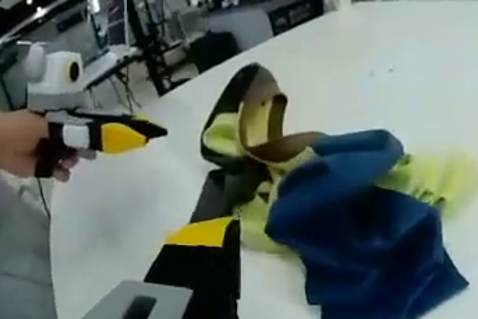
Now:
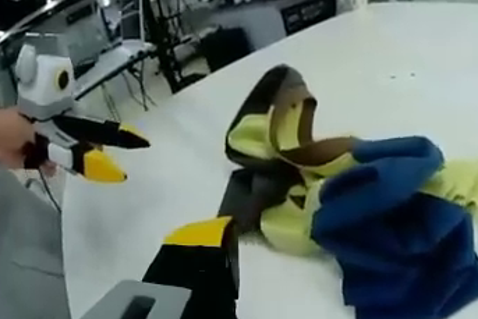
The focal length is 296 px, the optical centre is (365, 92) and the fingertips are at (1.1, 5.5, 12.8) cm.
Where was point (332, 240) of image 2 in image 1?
[291, 236]
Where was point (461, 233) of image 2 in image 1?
[428, 229]
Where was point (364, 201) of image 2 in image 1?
[319, 196]
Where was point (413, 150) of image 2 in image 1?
[372, 144]
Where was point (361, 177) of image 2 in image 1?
[316, 172]
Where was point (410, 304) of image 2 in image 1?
[373, 303]
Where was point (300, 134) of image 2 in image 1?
[269, 131]
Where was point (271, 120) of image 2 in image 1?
[240, 118]
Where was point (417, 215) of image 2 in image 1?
[378, 211]
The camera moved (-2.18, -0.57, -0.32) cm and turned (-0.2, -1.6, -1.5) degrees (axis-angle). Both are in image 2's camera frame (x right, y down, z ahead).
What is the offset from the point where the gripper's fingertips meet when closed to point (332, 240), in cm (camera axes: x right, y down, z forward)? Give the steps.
Same point in image 1: (291, 236)
Lens distortion: too large to triangulate
Estimated depth ≈ 14.8 cm
Right of the camera ≈ -1.8 cm
Down from the camera ≈ 8.2 cm
Offset = (right, down, depth) - fingertips = (-1.8, 8.2, 14.8) - (1.1, 5.5, 12.8) = (-2.9, 2.7, 2.0) cm
Is that point where the fingertips would close? no
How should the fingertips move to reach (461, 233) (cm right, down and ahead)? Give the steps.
Same point in image 1: (428, 229)
Lens distortion: too large to triangulate
Estimated depth ≈ 17.6 cm
Right of the camera ≈ 6.5 cm
Down from the camera ≈ 9.5 cm
Offset = (right, down, depth) - fingertips = (6.5, 9.5, 17.6) - (1.1, 5.5, 12.8) = (5.4, 4.0, 4.8) cm
Is that point where the fingertips would close? no
